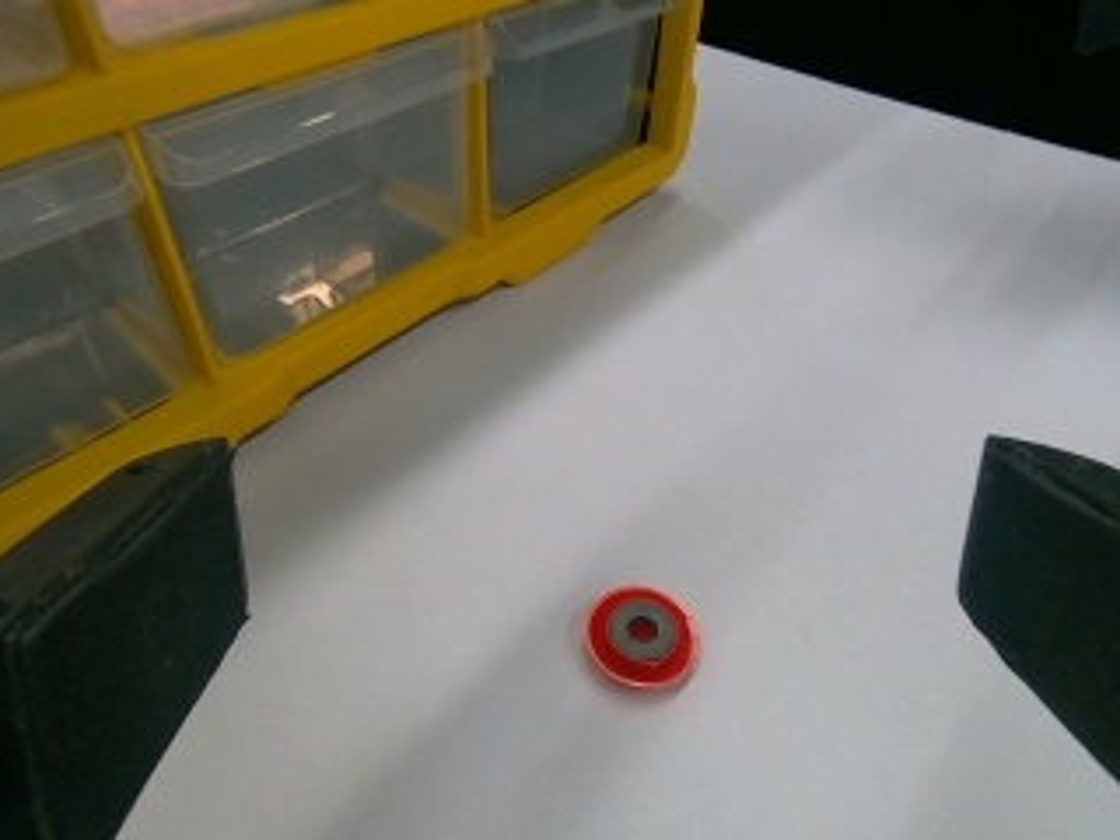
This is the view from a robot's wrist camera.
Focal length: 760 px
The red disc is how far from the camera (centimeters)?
Around 19.9 cm.

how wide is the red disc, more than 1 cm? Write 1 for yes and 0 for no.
1

